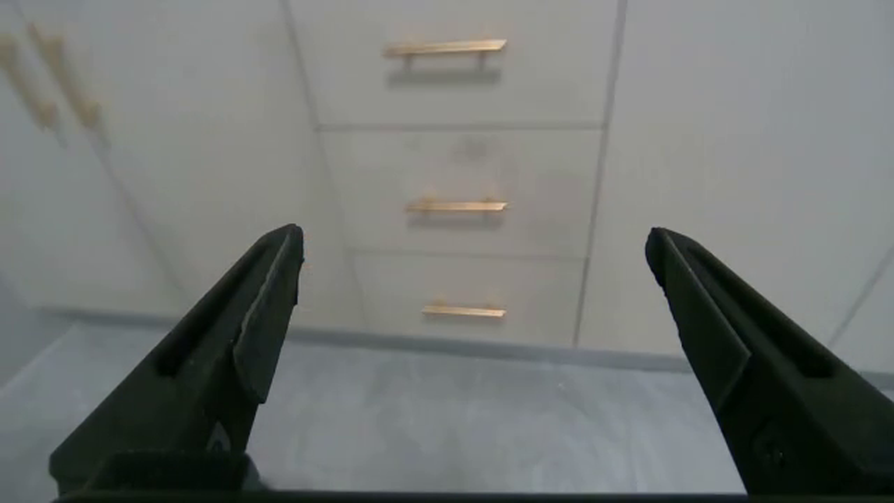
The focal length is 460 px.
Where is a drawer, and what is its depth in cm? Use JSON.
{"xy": [535, 83], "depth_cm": 61.8}
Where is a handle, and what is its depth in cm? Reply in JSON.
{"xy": [85, 106], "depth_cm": 74.3}
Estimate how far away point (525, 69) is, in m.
0.607
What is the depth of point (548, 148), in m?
0.677
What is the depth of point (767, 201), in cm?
69.2
